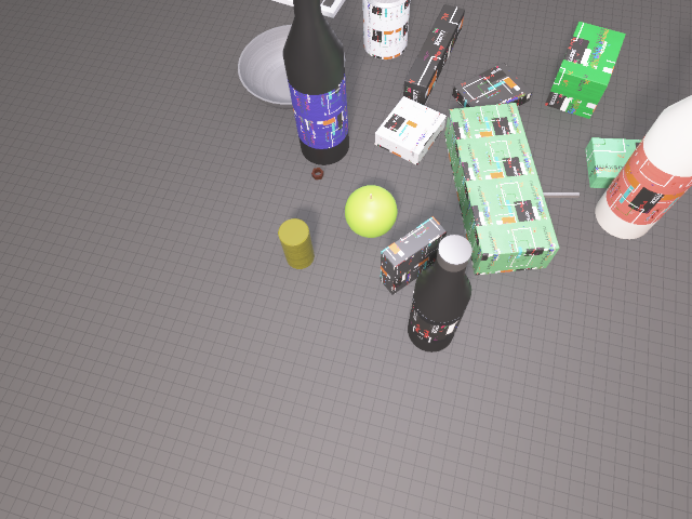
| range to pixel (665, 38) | 896 mm |
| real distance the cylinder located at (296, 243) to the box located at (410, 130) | 267 mm |
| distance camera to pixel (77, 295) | 738 mm |
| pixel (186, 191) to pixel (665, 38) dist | 827 mm |
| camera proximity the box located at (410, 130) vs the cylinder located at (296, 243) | The cylinder |
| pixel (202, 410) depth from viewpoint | 662 mm |
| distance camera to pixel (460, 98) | 845 mm |
